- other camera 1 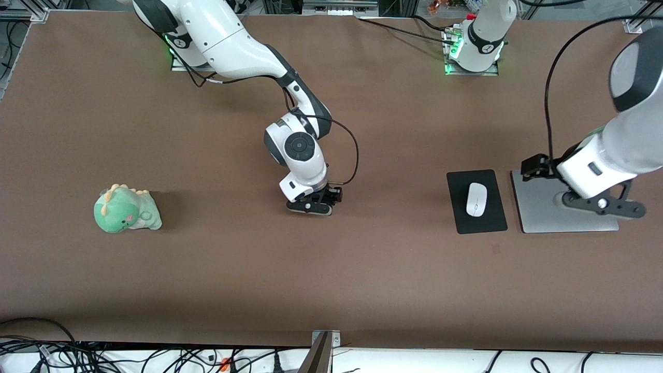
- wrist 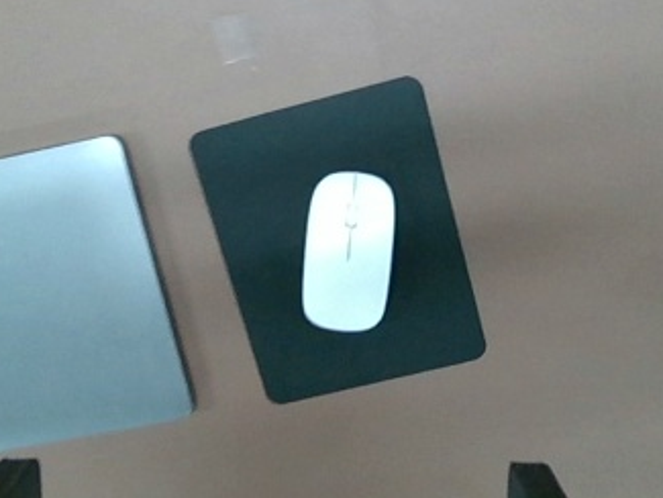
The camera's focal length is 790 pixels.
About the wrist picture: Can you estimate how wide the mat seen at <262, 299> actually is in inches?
6.4
